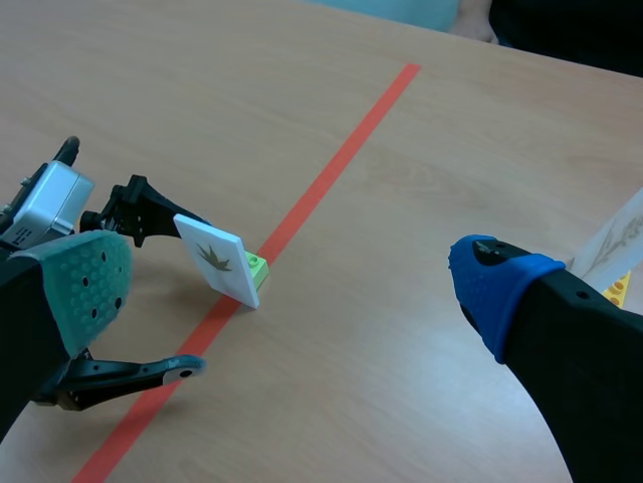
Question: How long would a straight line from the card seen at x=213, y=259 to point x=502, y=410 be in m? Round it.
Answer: My estimate is 0.25 meters.

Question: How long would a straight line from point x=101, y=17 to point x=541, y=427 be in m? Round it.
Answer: My estimate is 0.83 meters.

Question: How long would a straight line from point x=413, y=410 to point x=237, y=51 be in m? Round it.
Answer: My estimate is 0.53 meters.

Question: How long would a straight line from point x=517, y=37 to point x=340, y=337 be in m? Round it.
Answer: My estimate is 0.68 meters.

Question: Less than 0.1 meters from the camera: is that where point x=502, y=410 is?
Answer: No

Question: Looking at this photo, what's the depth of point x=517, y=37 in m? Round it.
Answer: 0.71 meters from the camera.

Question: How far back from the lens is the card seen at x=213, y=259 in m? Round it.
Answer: Its depth is about 0.31 meters.

